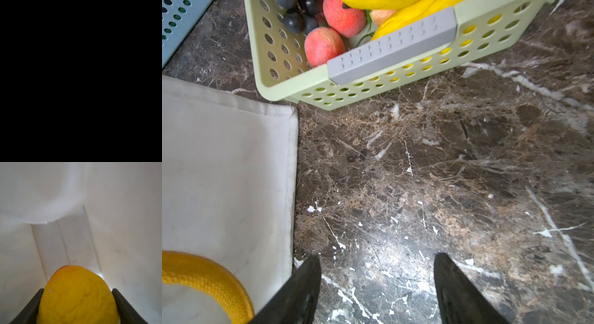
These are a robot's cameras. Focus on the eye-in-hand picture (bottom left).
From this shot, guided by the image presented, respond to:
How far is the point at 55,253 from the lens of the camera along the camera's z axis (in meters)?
0.143

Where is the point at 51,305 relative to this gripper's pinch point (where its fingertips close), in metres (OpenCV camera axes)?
(-0.016, -0.010, -0.031)

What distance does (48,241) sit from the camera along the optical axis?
0.141 m

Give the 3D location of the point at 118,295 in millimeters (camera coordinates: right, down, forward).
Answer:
(30, 39, 73)

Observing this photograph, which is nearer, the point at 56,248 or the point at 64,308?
the point at 64,308

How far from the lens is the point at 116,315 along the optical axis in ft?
0.214

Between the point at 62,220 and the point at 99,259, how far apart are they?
8.4 cm

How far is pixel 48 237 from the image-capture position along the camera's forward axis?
14.0 centimetres

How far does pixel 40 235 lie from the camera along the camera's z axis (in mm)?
139

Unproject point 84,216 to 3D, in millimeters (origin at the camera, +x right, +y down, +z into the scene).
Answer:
(6, -39, 146)

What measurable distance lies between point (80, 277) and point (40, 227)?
10.3 centimetres

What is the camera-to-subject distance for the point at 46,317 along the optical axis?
6.0 centimetres

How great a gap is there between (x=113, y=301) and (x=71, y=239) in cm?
9.7

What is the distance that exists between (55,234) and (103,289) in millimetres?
103

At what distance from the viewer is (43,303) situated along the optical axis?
69 millimetres

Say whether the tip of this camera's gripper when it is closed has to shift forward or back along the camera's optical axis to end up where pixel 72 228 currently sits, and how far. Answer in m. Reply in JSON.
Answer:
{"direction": "forward", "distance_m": 0.050}

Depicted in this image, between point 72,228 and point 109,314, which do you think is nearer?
point 109,314

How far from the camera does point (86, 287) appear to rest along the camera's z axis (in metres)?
0.067

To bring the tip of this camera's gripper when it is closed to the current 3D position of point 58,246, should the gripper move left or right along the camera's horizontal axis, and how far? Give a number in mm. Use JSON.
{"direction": "left", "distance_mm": 32}

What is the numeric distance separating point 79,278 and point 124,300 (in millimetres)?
36

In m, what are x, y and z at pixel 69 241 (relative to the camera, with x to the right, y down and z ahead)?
(-0.018, -0.003, 0.144)

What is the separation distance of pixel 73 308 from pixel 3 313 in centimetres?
7.2

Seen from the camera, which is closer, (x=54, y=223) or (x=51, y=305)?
(x=51, y=305)

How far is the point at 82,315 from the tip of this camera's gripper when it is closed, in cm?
3.7

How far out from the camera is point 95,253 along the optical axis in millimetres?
147
